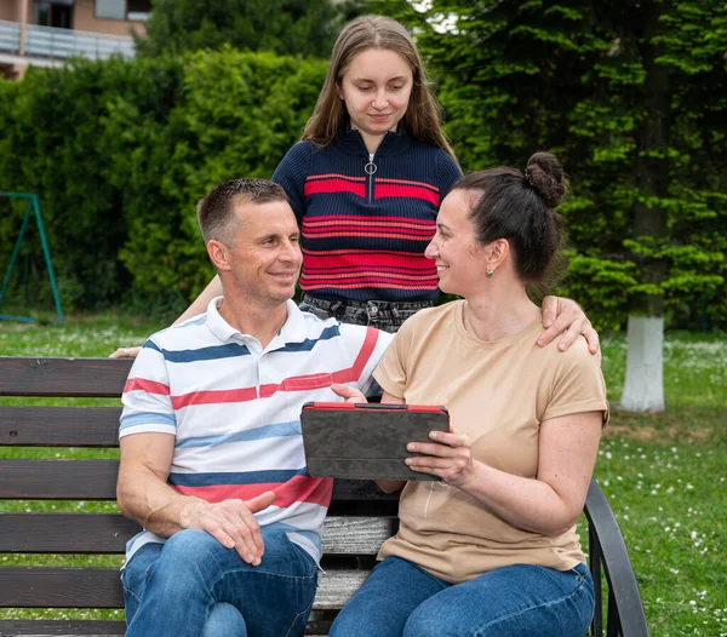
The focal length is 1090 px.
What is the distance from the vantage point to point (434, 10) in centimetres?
848

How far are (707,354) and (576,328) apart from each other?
41.0 feet

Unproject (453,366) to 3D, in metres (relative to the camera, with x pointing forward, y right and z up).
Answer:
(2.86, 0.24, -0.13)

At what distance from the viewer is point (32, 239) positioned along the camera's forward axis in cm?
1672

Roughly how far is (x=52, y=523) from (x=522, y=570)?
136 cm

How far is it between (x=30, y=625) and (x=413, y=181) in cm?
180

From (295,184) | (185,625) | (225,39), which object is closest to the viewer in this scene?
(185,625)

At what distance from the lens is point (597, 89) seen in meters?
8.84

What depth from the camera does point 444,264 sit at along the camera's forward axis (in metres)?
2.87

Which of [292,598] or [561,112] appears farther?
[561,112]

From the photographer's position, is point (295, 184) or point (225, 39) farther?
point (225, 39)

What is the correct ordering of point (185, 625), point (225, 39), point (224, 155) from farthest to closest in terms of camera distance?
point (225, 39) → point (224, 155) → point (185, 625)

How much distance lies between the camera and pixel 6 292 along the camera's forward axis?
17.3 metres

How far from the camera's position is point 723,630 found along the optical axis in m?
4.67

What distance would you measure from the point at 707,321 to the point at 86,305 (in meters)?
10.00

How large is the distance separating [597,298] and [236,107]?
7.18 m

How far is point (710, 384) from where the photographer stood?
38.1 feet

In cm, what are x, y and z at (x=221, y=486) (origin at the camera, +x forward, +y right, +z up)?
(284, -37, -44)

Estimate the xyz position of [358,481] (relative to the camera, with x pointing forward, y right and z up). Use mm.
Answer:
(3127, -16, -467)

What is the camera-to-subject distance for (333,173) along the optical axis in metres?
3.62

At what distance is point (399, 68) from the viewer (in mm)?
3432

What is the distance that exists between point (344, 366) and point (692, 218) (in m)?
6.51

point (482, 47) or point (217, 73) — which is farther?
point (217, 73)
